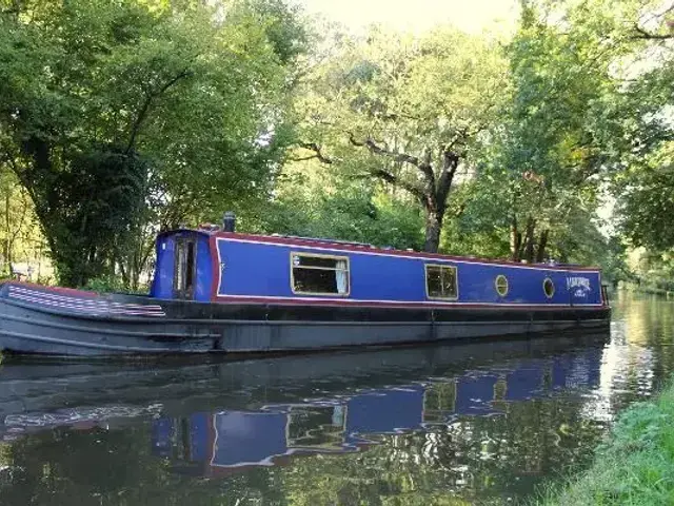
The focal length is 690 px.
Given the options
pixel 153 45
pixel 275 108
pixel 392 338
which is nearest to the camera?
pixel 153 45

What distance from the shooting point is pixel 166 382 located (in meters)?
9.95

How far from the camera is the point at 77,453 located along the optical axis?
625 centimetres

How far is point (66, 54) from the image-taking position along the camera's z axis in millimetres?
12938

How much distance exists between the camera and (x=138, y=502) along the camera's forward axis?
507 centimetres

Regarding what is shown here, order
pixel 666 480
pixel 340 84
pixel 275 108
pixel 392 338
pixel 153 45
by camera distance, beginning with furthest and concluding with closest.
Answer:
pixel 340 84, pixel 275 108, pixel 392 338, pixel 153 45, pixel 666 480

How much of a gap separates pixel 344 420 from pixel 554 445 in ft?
7.71

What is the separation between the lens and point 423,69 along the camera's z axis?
21219 mm

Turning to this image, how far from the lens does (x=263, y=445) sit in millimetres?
6723

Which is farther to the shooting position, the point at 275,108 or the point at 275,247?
the point at 275,108

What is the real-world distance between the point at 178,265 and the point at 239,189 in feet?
16.1

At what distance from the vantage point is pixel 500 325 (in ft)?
57.6

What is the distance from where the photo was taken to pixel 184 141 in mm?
15555

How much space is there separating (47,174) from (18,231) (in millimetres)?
3381

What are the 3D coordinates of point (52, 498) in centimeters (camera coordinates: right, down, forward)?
(-211, 182, 512)

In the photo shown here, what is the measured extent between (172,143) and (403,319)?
6546 millimetres

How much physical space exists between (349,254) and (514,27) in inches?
322

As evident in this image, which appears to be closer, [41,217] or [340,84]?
[41,217]

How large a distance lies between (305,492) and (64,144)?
422 inches

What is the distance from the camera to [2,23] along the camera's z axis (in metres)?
11.2

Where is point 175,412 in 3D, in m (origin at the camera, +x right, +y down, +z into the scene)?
(-1.89, 1.86, 8.08)

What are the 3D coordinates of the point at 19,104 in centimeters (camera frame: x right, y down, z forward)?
(-548, -256, 1194)

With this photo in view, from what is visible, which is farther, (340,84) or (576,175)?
(340,84)
